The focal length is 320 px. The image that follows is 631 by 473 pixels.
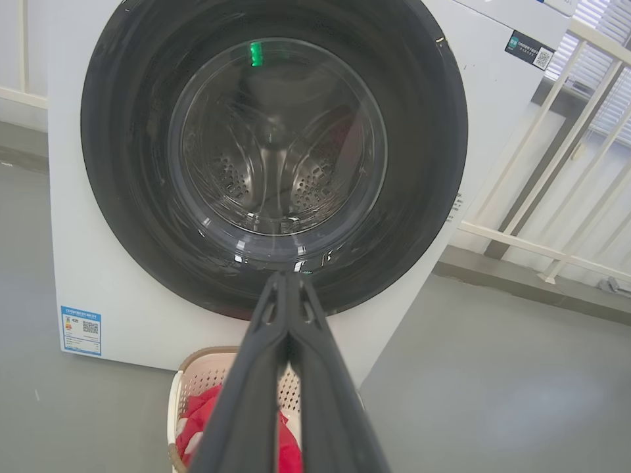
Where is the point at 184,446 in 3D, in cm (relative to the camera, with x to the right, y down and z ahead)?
(-17.8, 28.7, 42.2)

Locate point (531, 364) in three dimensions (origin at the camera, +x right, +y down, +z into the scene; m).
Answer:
(0.680, 0.406, 1.058)

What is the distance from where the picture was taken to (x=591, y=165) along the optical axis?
1407 millimetres

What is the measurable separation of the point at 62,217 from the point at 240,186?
0.260m

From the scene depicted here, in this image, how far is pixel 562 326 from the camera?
4.506 feet

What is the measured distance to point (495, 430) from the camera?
2.535 feet

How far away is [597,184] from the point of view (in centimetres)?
148.0

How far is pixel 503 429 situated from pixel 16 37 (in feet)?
5.795

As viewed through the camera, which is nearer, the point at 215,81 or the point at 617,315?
the point at 215,81

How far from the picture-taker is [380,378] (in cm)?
79.2

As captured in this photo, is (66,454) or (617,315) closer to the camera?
(66,454)

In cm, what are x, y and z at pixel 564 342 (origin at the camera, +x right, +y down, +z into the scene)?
(92.9, 39.7, 125.4)

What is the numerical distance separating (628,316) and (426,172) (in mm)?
1787

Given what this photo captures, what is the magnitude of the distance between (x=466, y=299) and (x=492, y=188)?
1.764 ft

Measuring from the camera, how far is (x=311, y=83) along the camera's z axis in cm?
39.6

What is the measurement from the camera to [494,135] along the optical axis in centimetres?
45.3

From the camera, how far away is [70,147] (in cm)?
37.9

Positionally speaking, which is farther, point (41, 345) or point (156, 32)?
point (41, 345)

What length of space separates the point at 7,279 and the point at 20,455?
41.6cm

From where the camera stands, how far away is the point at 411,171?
42.7 cm

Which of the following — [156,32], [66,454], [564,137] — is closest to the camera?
[156,32]

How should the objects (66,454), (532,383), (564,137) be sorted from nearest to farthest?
(66,454) → (532,383) → (564,137)

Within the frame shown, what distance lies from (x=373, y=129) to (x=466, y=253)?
140.8 centimetres
